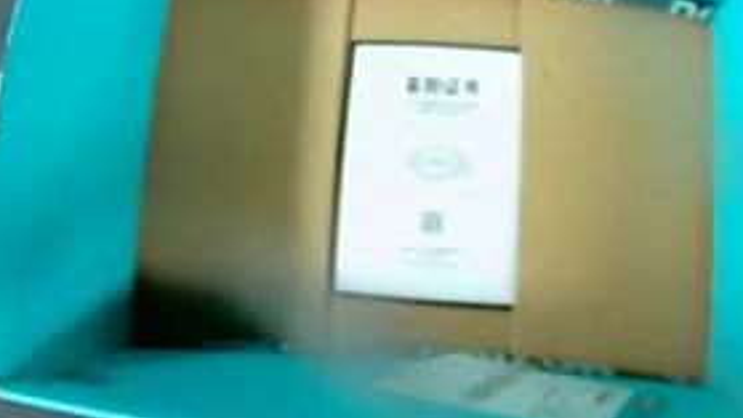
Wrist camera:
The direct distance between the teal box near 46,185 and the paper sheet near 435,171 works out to 23 centimeters.
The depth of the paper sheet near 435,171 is 34 centimeters.
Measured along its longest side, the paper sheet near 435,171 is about 16 centimeters.
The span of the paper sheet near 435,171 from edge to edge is 11 centimeters.
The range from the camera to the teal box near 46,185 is 23 centimeters.
